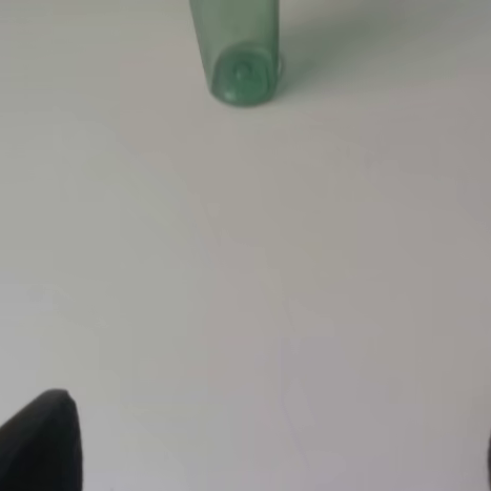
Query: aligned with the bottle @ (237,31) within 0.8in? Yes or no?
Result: no
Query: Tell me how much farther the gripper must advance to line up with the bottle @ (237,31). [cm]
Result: Close to 36.0cm.
